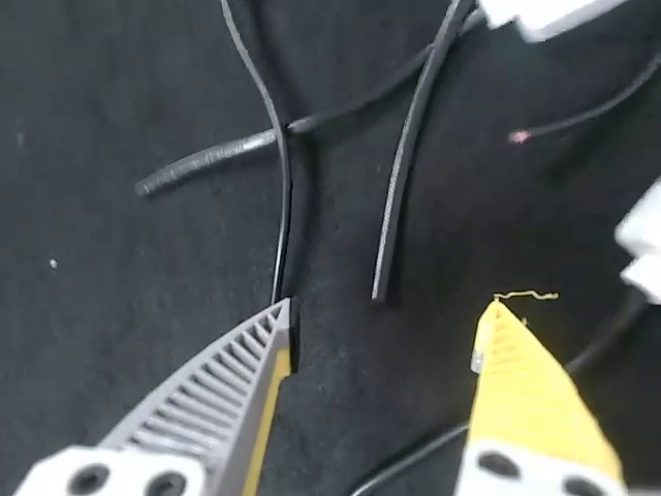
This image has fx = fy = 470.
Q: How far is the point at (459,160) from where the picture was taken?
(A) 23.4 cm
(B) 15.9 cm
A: B
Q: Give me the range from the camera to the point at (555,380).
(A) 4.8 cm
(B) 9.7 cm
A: B
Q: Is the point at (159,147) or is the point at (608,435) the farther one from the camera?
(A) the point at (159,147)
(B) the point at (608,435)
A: A
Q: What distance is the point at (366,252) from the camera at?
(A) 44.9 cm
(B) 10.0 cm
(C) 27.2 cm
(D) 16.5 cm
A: D
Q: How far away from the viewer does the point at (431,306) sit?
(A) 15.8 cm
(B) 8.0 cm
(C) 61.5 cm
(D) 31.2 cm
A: A
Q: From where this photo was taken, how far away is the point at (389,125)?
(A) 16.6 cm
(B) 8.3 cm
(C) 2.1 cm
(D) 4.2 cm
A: A
